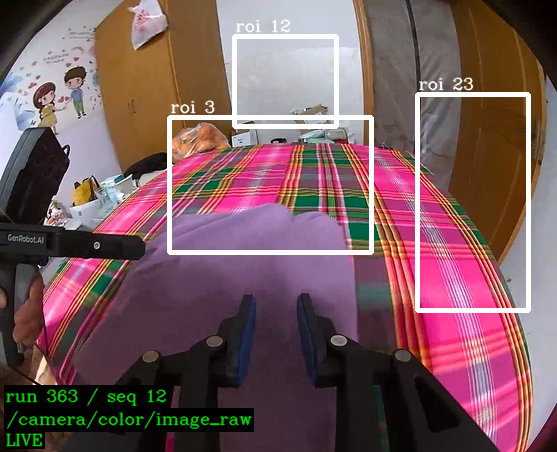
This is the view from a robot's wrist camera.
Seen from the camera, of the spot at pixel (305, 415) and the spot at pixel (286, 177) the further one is the spot at pixel (286, 177).
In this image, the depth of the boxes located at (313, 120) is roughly 113 centimetres.
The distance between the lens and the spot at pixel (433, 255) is 20 centimetres.
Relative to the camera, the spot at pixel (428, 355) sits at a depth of 12 centimetres.
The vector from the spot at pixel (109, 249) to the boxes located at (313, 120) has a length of 131 centimetres.
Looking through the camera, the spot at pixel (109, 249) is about 12 centimetres away.
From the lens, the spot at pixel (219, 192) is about 39 centimetres away.
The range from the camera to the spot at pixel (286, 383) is 10 centimetres.
